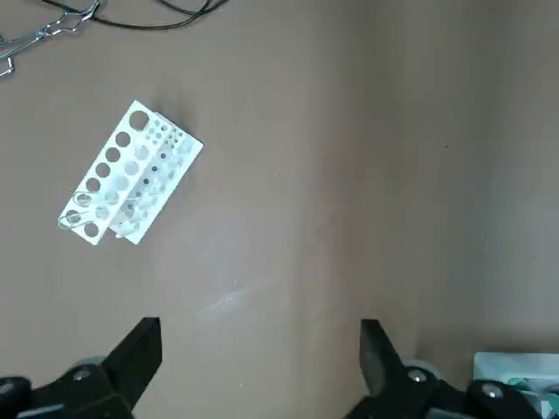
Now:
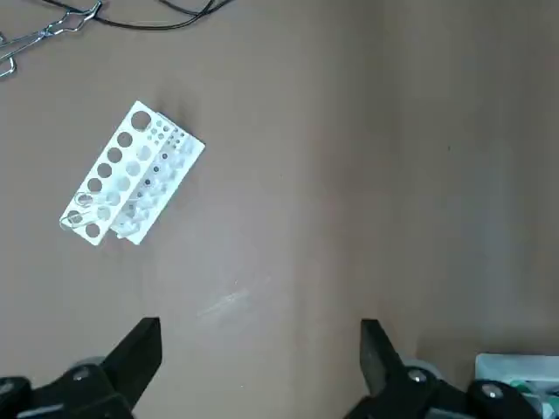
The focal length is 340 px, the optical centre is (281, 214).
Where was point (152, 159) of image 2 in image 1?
[150, 158]
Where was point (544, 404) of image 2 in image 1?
[543, 402]
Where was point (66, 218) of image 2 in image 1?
[65, 218]
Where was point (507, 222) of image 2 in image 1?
[505, 220]
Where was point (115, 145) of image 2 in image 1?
[113, 145]
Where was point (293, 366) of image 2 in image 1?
[292, 365]
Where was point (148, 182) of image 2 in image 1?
[146, 181]
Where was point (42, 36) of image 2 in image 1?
[40, 36]
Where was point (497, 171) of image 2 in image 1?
[495, 170]
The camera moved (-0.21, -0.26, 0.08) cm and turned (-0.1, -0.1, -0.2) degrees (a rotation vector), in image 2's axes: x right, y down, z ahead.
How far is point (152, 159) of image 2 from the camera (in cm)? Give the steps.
Match in image 1: (150, 158)
Lens distortion: small
With the camera's turn undone = (150, 158) rotated by (0.1, 0.1, 0.2) degrees = (151, 157)
Shift in y = 157 - 159 = -2 px, too small to triangulate
Depth by eye ~ 50.5 cm
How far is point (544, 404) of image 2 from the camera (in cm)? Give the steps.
Match in image 1: (543, 402)
Lens distortion: small
With the camera's turn undone = (543, 402) rotated by (0.1, 0.1, 0.2) degrees = (543, 402)
Shift in y = 402 - 404 = -2 px, too small to triangulate
Depth by eye ~ 62.9 cm
